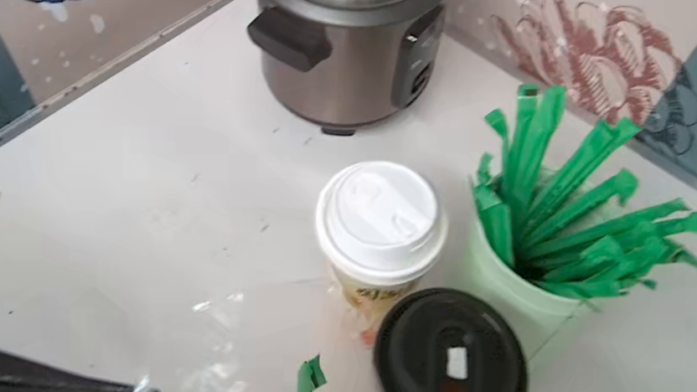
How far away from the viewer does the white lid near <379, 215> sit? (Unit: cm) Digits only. 37.0
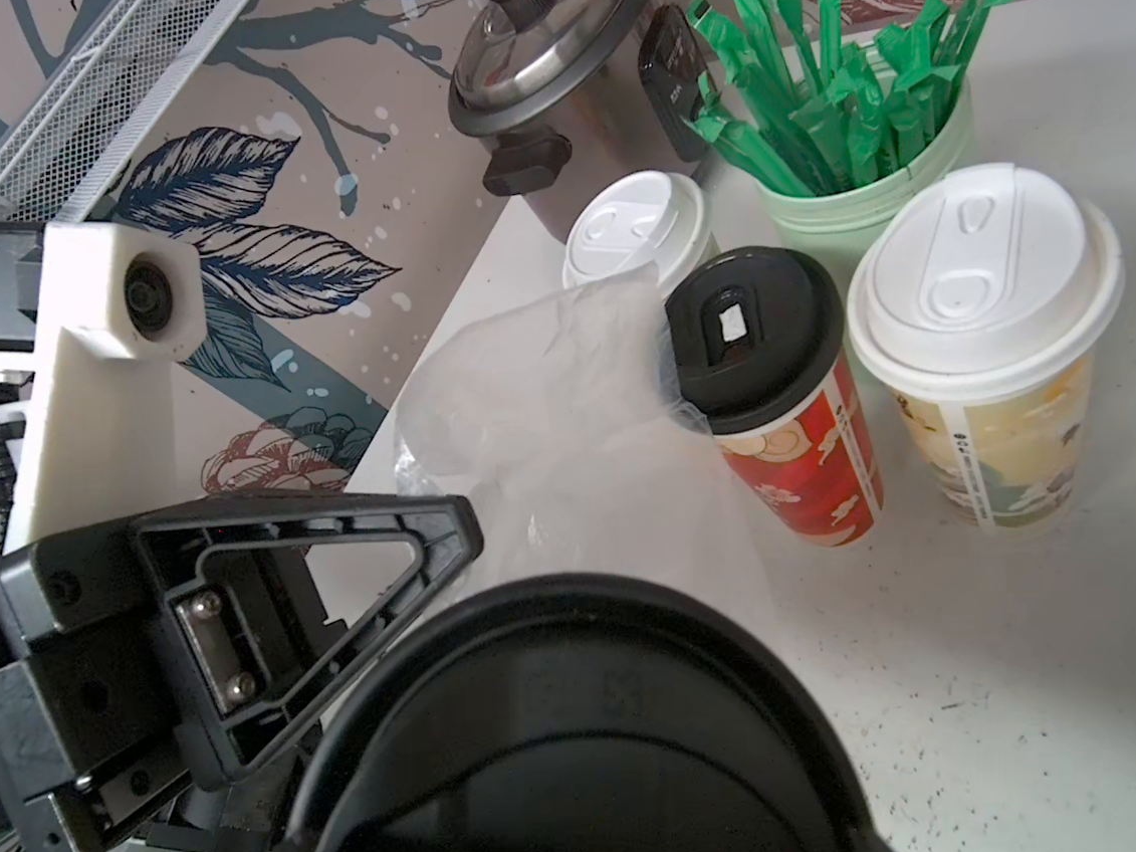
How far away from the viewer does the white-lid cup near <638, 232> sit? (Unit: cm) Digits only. 36.0
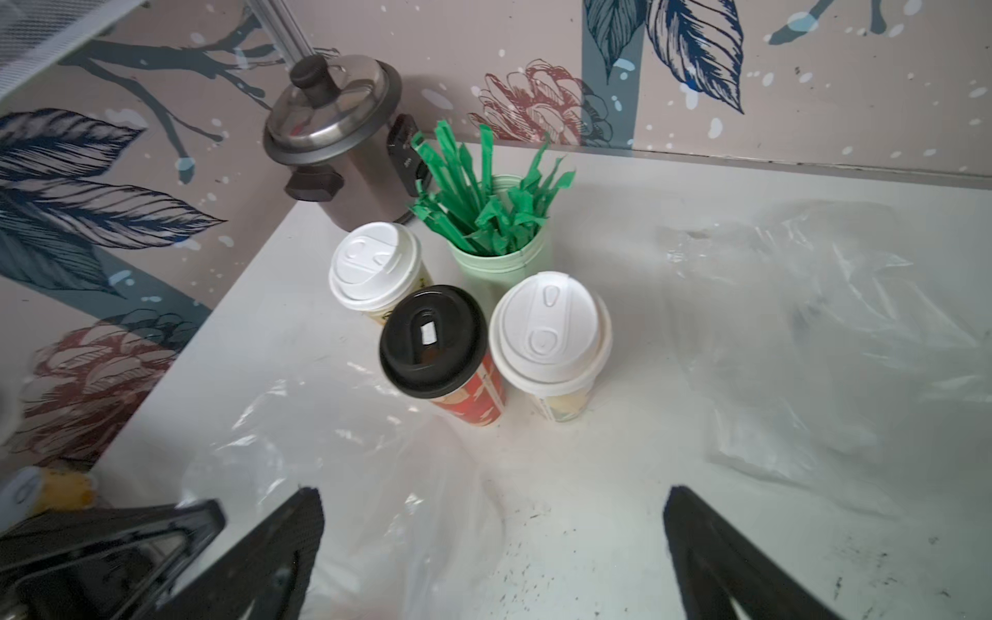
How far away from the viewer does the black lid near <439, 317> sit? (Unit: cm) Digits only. 26.9
